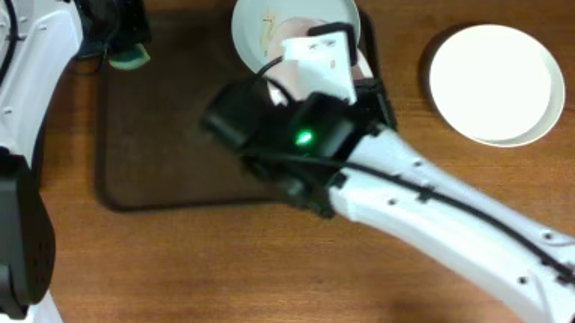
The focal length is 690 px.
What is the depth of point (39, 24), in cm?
56.8
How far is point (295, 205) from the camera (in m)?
0.52
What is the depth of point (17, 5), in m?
0.58
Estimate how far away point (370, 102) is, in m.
0.64
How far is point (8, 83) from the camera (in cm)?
51.9
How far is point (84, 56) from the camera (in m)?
0.80
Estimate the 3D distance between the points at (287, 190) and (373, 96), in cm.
16.7
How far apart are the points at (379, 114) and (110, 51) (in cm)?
33.4
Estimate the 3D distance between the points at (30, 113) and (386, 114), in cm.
31.2
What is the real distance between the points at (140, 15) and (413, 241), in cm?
43.8
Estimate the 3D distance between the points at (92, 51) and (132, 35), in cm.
5.1
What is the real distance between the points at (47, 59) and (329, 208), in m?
0.26
